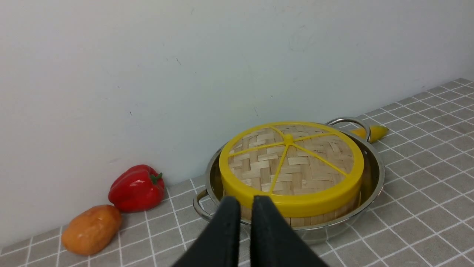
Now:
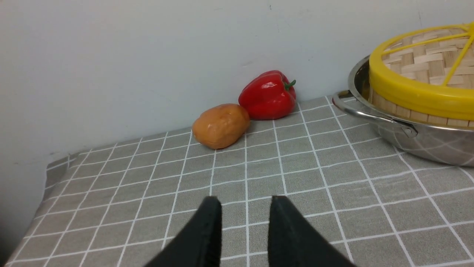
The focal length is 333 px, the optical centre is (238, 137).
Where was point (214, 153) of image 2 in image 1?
[88, 260]
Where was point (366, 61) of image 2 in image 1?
[217, 158]
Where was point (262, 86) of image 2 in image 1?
[130, 184]
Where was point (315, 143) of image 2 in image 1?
[184, 234]
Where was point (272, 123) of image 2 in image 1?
[144, 214]
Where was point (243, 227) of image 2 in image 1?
out of view
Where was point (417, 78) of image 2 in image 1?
[252, 185]
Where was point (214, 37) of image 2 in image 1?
[76, 142]
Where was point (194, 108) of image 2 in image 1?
[61, 208]
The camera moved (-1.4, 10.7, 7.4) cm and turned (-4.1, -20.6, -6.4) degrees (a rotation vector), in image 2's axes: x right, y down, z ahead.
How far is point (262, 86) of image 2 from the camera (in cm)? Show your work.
In image 1: (130, 184)
Lens distortion: small
With the camera's turn undone = (130, 184) rotated by (4.1, 20.6, 6.4) degrees = (250, 153)
Parallax in y = 153 - 86 = 67 px
Pixels from centre = 153 - 137 = 16 px
Depth = (focal length * move down - pixels from centre * move ahead) / parallax = (333 * 10.7 - 16 * 7.4) / 67 = (3563.1 - 118.4) / 67 = 3444.7 / 67 = 51.4 cm
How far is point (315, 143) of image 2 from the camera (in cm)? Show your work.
In image 1: (184, 234)
Lens distortion: small
With the camera's turn undone = (184, 234) rotated by (4.1, 20.6, 6.4) degrees = (296, 209)
Parallax in y = 209 - 143 = 66 px
Pixels from centre = 209 - 137 = 72 px
Depth = (focal length * move down - pixels from centre * move ahead) / parallax = (333 * 10.7 - 72 * 7.4) / 66 = (3563.1 - 532.8) / 66 = 3030.3 / 66 = 45.9 cm
